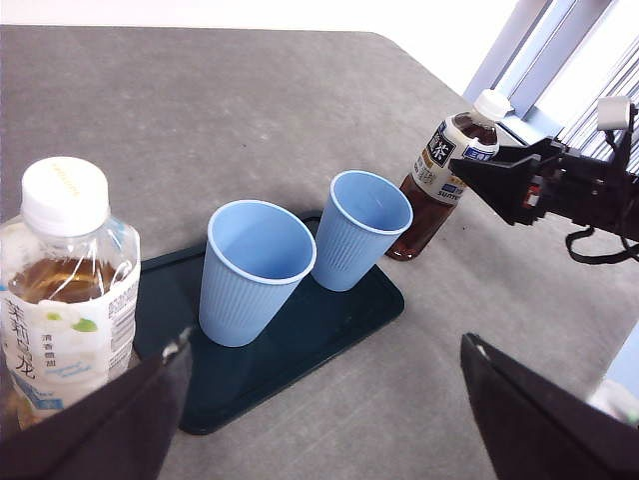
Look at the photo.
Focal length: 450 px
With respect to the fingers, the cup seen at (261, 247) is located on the left.
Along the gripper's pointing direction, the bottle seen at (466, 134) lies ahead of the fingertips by 33.9 centimetres.
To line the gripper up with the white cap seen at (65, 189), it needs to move 10.2 centimetres left.
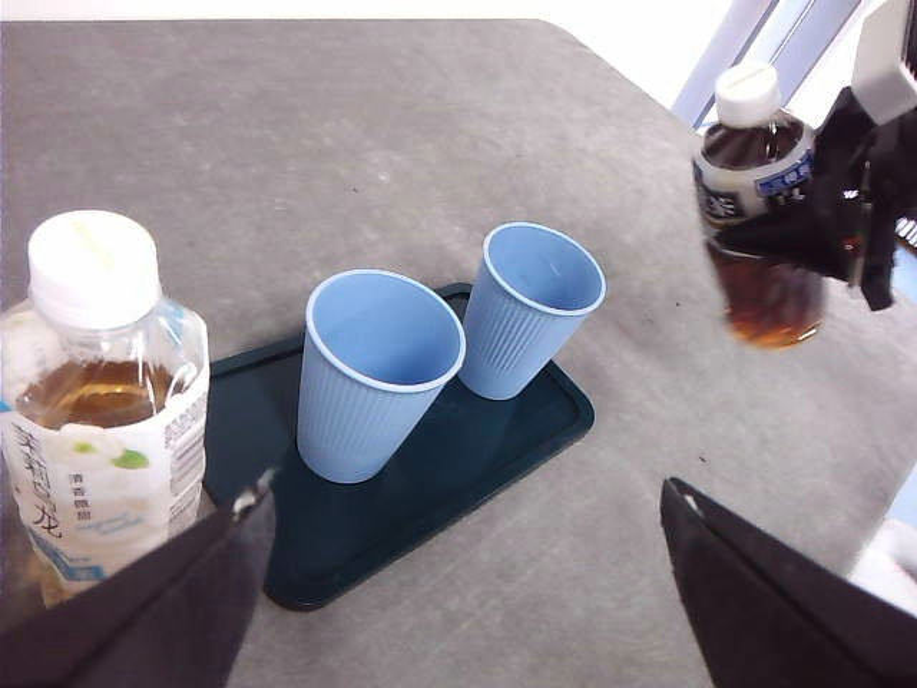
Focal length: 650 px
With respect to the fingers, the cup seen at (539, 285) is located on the right.
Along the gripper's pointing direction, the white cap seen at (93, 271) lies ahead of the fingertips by 5.9 centimetres.
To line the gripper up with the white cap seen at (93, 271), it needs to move 9.7 centimetres left.
